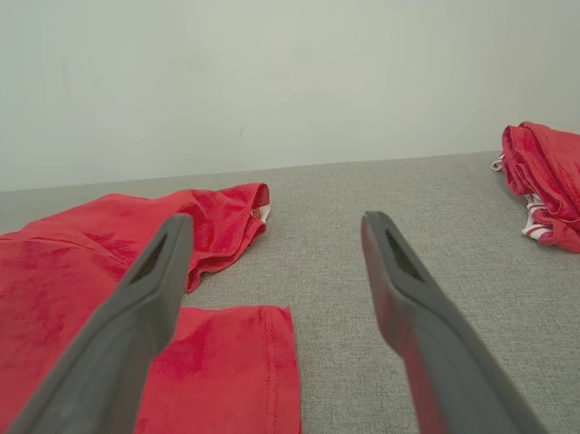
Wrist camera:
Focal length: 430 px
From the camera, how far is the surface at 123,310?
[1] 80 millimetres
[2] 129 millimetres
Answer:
[1] 80 millimetres
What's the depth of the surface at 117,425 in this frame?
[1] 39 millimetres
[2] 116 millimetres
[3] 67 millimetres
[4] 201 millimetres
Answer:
[3] 67 millimetres
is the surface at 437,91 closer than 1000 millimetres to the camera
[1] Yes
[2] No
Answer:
[1] Yes
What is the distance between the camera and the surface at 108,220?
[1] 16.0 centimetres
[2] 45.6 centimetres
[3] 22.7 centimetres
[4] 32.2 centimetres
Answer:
[4] 32.2 centimetres
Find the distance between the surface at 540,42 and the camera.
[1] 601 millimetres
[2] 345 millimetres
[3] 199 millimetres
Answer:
[1] 601 millimetres
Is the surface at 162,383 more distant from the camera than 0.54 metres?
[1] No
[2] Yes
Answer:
[1] No
